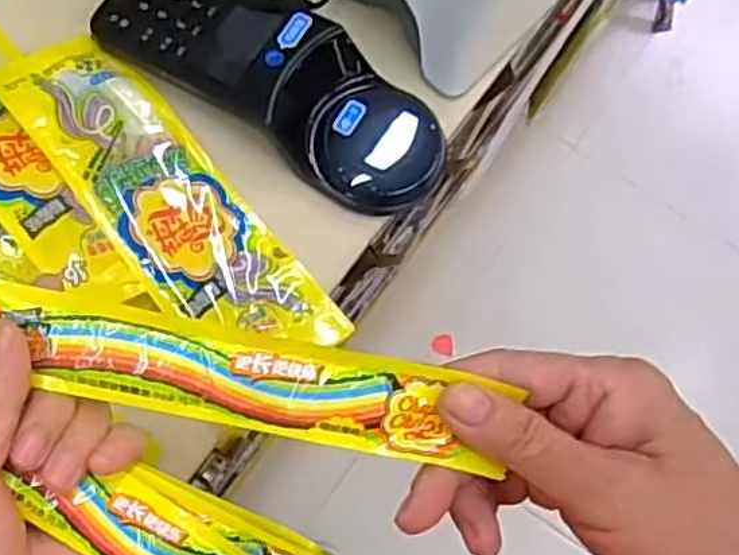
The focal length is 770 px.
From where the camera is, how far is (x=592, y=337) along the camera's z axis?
5.126 feet

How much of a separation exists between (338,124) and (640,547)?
28.3 centimetres

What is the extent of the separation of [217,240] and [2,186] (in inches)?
4.79

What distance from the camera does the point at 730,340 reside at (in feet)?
4.953

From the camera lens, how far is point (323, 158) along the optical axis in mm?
465

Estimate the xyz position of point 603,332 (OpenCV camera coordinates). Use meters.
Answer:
(0.404, 0.112, 1.562)

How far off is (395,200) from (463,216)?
1.079 metres

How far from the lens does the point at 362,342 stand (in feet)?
4.961

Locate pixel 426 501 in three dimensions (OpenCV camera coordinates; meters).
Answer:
(0.019, 0.082, 0.284)

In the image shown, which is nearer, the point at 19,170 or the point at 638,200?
the point at 19,170

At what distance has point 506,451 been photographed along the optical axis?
0.920 ft

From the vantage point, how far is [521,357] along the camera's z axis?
29.7 centimetres

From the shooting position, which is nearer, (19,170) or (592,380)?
(592,380)

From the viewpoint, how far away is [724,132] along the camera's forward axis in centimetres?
181.3

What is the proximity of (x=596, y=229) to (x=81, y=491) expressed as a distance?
4.597ft

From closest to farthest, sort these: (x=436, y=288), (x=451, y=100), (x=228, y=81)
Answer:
1. (x=228, y=81)
2. (x=451, y=100)
3. (x=436, y=288)

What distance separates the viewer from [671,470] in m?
0.270

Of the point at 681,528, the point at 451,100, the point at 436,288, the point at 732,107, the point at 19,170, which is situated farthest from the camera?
the point at 732,107

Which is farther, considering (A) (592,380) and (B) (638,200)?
(B) (638,200)

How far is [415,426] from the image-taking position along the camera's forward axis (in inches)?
11.54

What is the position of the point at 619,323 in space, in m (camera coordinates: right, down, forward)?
(0.424, 0.096, 1.543)

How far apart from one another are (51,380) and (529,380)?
170mm

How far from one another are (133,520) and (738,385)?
142.2 centimetres
